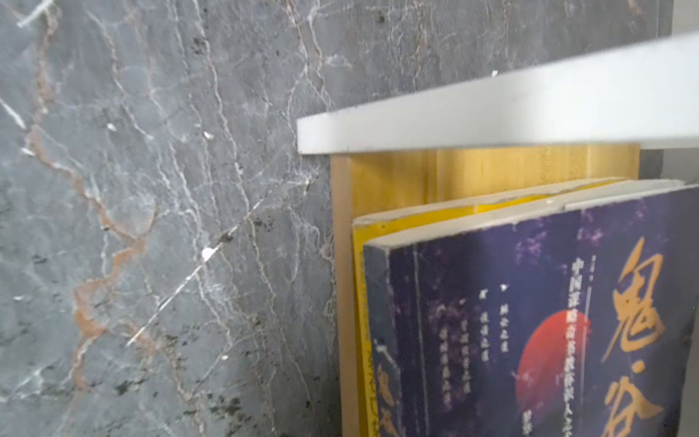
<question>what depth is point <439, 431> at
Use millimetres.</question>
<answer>About 97 millimetres</answer>
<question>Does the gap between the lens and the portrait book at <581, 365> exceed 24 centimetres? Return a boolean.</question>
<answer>False</answer>
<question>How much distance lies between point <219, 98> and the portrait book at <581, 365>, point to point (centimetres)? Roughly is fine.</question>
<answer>About 14 centimetres</answer>
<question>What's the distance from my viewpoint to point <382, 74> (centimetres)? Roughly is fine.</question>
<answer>About 17 centimetres</answer>
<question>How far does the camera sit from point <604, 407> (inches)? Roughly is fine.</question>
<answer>About 5 inches</answer>
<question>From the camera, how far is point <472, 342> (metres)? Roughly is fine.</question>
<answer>About 0.10 metres</answer>
